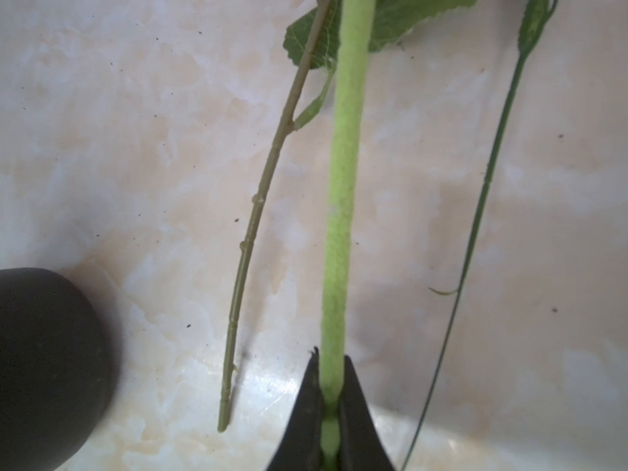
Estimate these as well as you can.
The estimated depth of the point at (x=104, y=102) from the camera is sixteen centimetres.
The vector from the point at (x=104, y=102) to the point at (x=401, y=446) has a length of twenty-two centimetres.
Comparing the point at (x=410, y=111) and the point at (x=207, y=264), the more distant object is the point at (x=207, y=264).
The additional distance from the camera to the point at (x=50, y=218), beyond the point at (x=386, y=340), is five centimetres.
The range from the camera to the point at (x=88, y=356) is thirteen centimetres.
